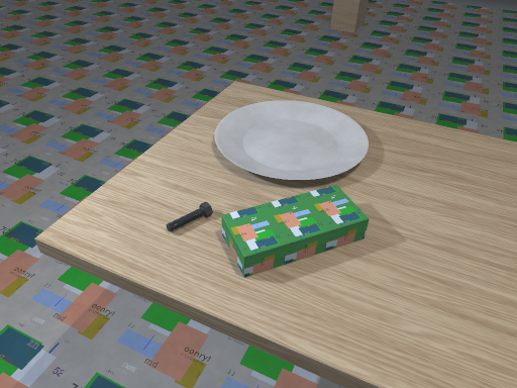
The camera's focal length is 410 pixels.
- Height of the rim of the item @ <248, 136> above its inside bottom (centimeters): 1.7
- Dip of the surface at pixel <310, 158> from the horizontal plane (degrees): 0
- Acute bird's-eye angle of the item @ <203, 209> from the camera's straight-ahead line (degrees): 49
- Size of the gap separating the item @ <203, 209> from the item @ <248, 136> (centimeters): 9.0
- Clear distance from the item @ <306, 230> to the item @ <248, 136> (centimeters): 3.8
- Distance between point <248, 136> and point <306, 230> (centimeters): 28.6
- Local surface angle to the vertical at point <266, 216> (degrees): 90
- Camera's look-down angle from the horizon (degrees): 39
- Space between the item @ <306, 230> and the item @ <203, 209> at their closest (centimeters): 3.7
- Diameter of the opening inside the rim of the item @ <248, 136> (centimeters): 26.0
